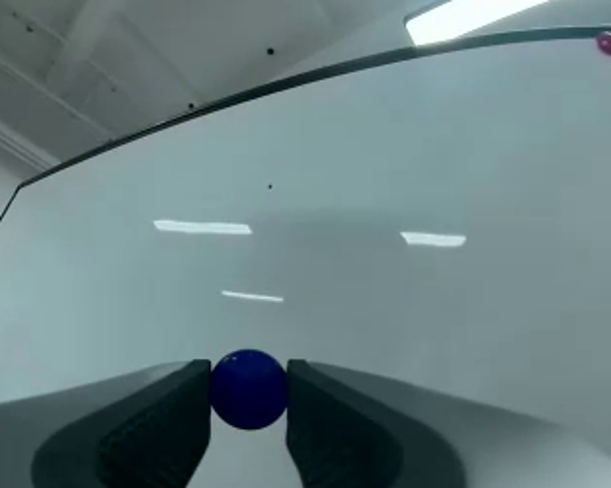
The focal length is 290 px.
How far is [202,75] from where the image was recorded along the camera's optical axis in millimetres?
2279

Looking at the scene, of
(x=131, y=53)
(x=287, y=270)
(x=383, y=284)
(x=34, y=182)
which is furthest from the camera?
(x=131, y=53)

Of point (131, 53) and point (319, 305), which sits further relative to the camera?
point (131, 53)

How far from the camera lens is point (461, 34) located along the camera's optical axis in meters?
1.14

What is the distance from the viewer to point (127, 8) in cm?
165.0

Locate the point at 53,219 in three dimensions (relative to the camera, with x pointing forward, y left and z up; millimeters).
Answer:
(371, 405, 33)

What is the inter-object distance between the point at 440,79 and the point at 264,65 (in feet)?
7.90

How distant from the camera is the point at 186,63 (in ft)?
7.10

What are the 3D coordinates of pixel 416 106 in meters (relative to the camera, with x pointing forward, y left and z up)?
(0.235, -0.098, 0.114)

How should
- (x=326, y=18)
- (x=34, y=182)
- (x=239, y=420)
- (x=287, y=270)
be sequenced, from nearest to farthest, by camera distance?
(x=239, y=420) → (x=287, y=270) → (x=34, y=182) → (x=326, y=18)

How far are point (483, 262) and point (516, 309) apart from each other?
32mm

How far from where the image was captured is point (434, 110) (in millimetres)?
227

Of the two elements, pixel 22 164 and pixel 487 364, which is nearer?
pixel 487 364

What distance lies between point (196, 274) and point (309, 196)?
0.11 meters

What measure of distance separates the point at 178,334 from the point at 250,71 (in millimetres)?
2578

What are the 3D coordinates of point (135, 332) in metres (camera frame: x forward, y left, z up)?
(0.216, 0.138, -0.077)

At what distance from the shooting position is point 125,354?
0.21 m

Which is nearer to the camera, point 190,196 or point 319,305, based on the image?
point 319,305

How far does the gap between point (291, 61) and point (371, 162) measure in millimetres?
2390

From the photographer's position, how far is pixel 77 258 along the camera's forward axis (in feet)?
0.96

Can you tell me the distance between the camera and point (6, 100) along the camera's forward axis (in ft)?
5.56

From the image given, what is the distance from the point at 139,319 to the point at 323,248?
163 mm

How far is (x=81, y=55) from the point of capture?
6.392 feet
